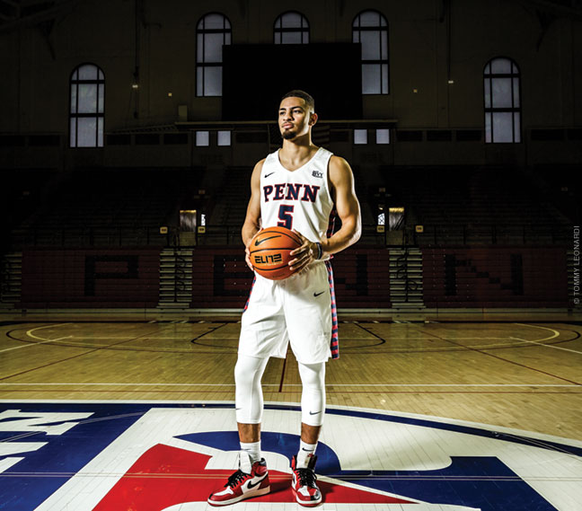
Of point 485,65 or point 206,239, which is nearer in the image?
point 206,239

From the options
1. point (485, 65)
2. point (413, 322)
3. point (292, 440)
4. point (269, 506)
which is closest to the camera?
point (269, 506)

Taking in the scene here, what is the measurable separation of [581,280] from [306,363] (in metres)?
12.7

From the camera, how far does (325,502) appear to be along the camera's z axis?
1638 millimetres

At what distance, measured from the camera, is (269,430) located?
7.92 ft

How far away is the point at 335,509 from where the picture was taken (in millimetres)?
1589

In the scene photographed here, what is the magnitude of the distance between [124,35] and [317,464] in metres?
18.7

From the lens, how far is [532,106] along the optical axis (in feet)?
54.4

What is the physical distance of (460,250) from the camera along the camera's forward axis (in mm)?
11688

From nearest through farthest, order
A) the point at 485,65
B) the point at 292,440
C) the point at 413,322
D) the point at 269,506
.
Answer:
the point at 269,506 < the point at 292,440 < the point at 413,322 < the point at 485,65

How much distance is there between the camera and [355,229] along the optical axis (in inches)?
72.8

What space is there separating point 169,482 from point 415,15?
1850 cm

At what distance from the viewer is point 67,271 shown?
463 inches

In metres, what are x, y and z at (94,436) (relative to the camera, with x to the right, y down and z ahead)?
(-1.02, 0.94, 2.28)

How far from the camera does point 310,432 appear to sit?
5.74 ft

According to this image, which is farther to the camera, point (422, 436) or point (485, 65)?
point (485, 65)

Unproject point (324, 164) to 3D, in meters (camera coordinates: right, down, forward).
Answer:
(0.14, -0.39, 1.88)

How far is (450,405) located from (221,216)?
12181 mm

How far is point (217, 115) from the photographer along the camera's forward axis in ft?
54.8

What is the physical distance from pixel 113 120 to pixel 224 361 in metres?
15.1

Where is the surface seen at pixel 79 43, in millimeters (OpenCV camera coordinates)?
(-8176, -8194, 16984)

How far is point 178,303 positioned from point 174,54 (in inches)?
410

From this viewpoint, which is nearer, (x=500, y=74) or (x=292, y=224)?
(x=292, y=224)
